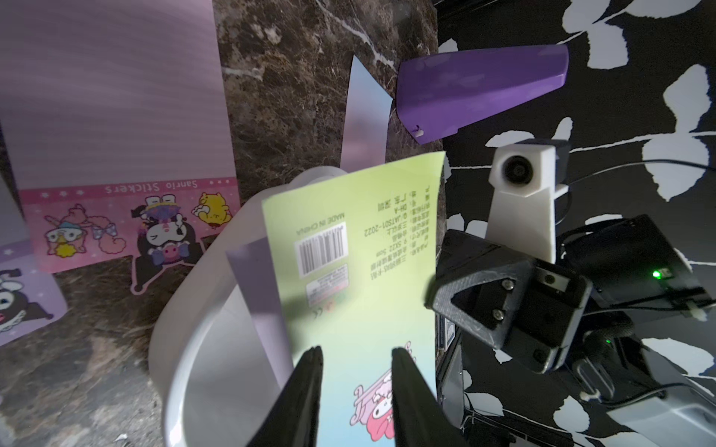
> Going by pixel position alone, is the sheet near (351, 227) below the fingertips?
No.
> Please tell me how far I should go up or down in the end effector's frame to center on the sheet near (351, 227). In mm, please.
37 mm up.
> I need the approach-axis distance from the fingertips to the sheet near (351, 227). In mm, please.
About 30 mm.
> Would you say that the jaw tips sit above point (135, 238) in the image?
No.
